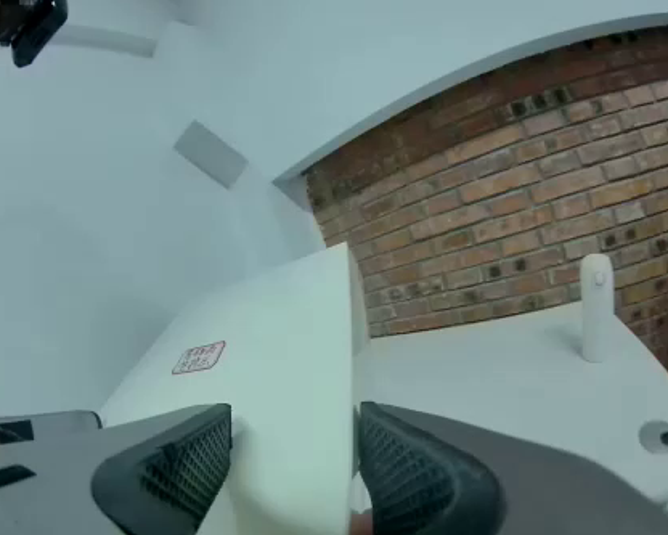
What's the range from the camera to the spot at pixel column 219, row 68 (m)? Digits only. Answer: 0.723
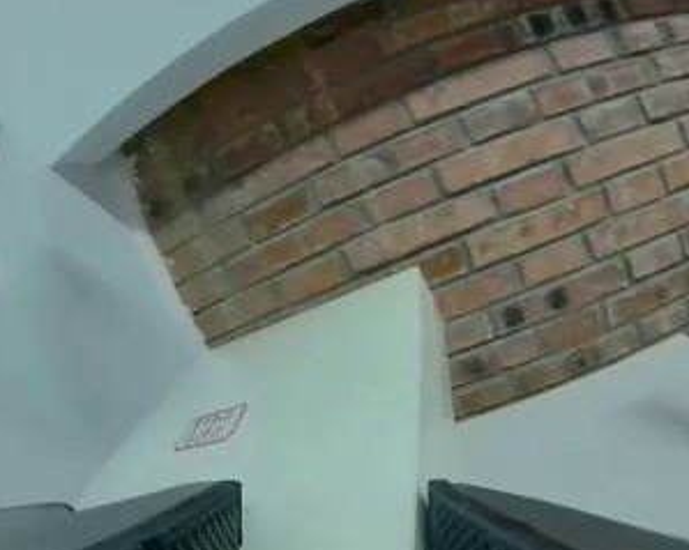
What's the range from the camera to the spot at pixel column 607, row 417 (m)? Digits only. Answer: 0.433
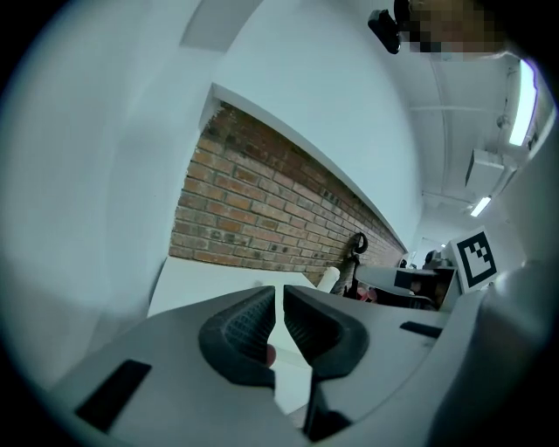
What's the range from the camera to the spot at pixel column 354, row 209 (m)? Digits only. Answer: 1.056
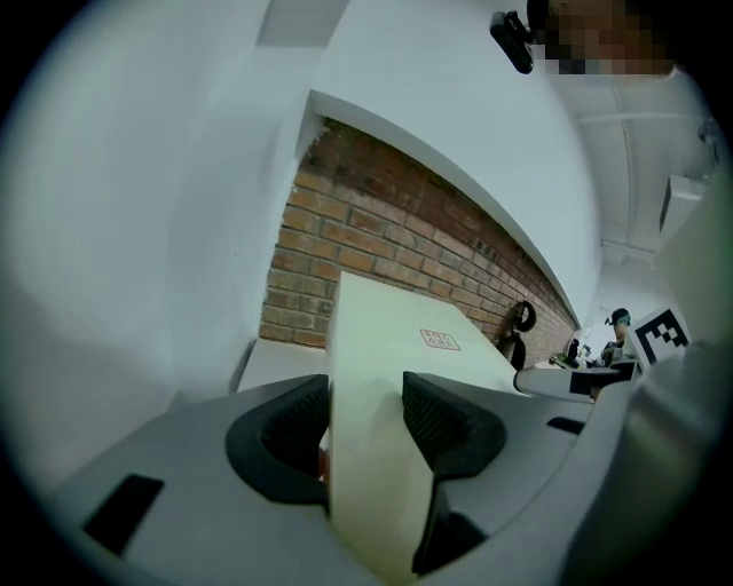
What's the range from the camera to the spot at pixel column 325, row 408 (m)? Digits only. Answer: 0.088
